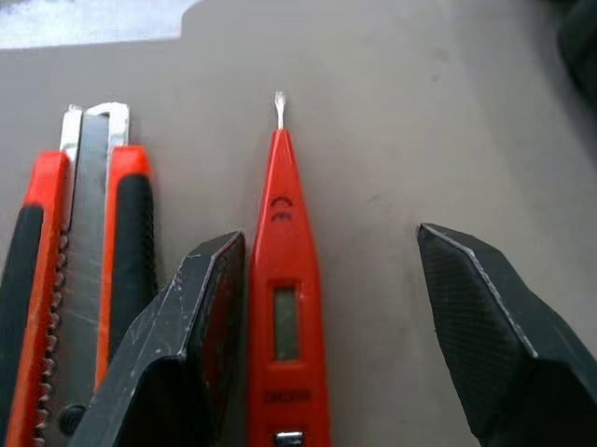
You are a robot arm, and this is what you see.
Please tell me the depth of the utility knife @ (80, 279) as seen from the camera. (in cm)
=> about 9.1 centimetres
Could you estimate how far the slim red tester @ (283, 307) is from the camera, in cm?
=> about 8.2 centimetres
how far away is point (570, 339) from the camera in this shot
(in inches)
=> about 2.3 inches
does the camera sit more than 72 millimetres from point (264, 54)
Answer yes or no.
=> yes
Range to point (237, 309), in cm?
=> about 9.2 centimetres
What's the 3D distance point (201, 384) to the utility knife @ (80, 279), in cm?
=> about 4.9 centimetres
